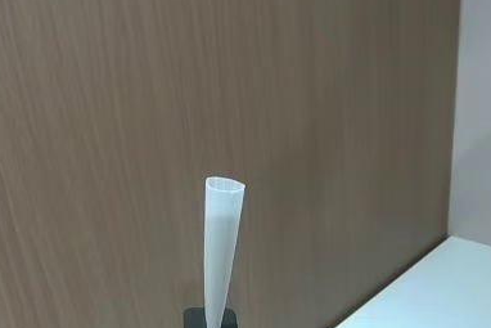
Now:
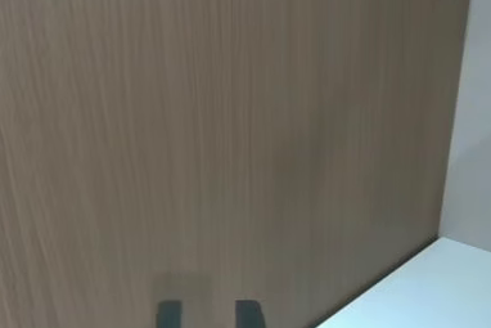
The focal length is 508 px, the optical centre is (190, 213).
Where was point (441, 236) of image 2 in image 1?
[450, 234]
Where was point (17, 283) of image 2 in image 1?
[23, 310]
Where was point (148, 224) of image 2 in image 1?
[147, 245]
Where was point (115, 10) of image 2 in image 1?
[101, 48]
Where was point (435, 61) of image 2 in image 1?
[429, 63]
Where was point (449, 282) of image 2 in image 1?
[457, 281]
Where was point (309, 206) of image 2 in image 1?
[308, 216]
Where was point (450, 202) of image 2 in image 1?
[456, 200]
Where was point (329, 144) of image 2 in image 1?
[325, 154]
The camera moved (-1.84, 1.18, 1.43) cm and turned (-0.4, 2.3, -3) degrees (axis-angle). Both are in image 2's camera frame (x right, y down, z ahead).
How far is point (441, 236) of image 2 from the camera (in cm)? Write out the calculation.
In image 1: (450, 234)
Lens distortion: small
Without the rotation = (450, 234) rotated by (0.4, -2.3, 3) degrees = (423, 243)
Parallax in x = 423 - 441 = -18 px
Pixels from centre = 423 - 190 = 233 px
Depth = (focal length * move right - pixels from centre * move ahead) / parallax = (508 * (-1.84) - 233 * 1.43) / (-18) = (-934.72 - 333.19) / (-18) = -1267.91 / (-18) = 70.4 cm
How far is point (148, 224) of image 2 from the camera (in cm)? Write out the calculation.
In image 1: (147, 245)
Lens distortion: small
Without the rotation = (147, 245) rotated by (0.4, -2.3, 3) degrees = (125, 239)
Parallax in x = 125 - 148 = -23 px
Pixels from centre = 125 - 190 = -65 px
Depth = (focal length * move right - pixels from centre * move ahead) / parallax = (508 * (-1.84) - (-65) * 1.43) / (-23) = (-934.72 - (-92.95)) / (-23) = -841.77 / (-23) = 36.6 cm
